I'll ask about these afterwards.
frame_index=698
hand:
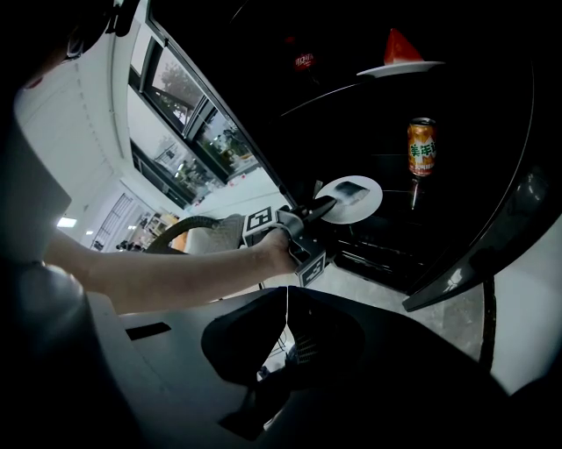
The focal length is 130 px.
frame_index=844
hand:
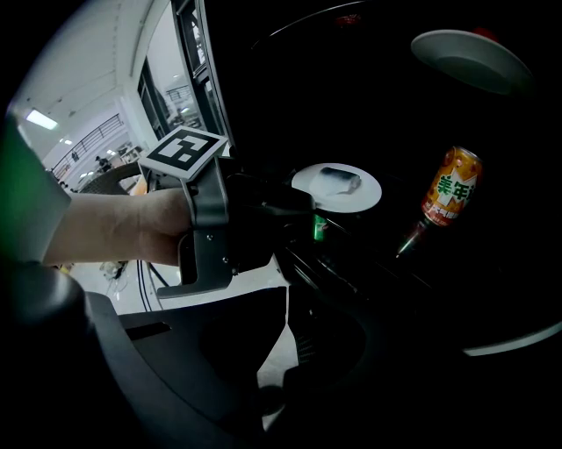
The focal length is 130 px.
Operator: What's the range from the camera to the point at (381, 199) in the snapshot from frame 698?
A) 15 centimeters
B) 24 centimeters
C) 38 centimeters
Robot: B
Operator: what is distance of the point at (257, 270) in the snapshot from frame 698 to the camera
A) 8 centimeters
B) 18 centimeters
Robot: B
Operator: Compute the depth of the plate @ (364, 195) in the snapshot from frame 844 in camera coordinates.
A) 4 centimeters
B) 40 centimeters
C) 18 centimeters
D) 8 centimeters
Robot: C
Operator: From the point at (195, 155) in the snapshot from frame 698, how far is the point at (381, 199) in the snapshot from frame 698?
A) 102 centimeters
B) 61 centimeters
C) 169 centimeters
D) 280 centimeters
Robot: C
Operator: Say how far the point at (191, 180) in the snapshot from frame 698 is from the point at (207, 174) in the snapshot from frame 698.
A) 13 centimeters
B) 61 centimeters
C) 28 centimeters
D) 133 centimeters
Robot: B
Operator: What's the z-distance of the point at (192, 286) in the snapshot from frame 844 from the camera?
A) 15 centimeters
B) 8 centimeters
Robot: B
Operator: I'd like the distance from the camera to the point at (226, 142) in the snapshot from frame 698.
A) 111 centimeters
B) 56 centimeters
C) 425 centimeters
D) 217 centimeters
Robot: A
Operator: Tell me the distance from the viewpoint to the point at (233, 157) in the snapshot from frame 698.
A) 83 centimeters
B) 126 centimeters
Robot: B
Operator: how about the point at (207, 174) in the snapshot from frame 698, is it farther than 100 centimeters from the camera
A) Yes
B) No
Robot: A
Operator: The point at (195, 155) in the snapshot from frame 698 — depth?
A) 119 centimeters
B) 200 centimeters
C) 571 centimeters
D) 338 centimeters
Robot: A
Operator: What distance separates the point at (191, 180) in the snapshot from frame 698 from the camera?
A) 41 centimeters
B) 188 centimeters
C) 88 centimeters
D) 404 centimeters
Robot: B
